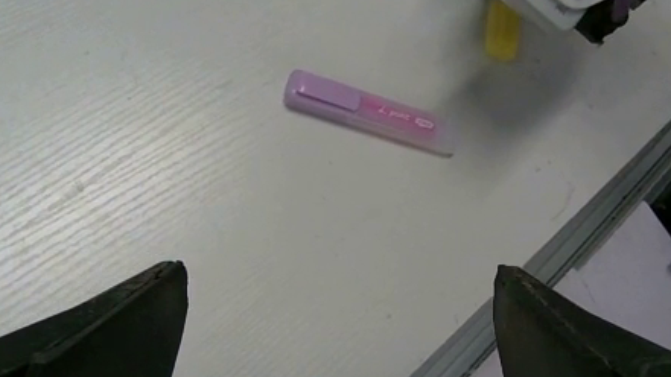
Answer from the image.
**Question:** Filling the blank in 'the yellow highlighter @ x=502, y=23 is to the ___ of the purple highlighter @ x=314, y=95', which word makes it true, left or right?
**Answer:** right

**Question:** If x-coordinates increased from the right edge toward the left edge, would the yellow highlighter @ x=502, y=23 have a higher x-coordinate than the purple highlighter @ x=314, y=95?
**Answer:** no

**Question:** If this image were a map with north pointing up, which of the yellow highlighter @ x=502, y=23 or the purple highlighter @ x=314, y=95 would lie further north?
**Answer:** the yellow highlighter

